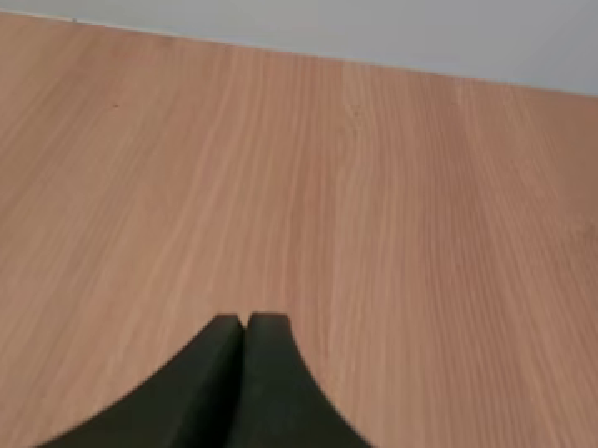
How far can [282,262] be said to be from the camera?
0.309 meters

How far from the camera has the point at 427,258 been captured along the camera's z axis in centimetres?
32.2

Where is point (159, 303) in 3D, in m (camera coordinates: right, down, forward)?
(-0.060, 0.034, 0.282)

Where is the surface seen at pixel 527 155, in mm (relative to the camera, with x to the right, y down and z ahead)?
(145, -43, 402)

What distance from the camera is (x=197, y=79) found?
427 millimetres

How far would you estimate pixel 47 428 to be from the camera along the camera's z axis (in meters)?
0.236

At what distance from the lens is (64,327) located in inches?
10.57

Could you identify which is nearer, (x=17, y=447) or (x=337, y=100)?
(x=17, y=447)

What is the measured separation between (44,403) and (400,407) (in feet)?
0.436

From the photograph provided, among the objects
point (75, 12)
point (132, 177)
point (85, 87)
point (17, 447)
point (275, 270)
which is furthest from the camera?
point (75, 12)

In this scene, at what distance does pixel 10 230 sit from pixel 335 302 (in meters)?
0.154

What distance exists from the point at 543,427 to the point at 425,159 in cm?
17.6

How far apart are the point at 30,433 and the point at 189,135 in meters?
0.193

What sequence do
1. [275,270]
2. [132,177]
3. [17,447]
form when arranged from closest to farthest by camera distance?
1. [17,447]
2. [275,270]
3. [132,177]

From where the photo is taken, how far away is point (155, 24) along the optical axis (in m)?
0.468

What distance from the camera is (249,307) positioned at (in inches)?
11.30

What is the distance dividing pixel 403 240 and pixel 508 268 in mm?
54

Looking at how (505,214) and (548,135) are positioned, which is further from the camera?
(548,135)

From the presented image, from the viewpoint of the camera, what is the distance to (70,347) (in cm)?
26.2

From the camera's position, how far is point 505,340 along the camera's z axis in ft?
0.946

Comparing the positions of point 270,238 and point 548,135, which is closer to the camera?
point 270,238

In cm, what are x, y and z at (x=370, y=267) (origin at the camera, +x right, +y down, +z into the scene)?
(3.5, 2.0, 31.4)

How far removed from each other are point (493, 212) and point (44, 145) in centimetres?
25.0
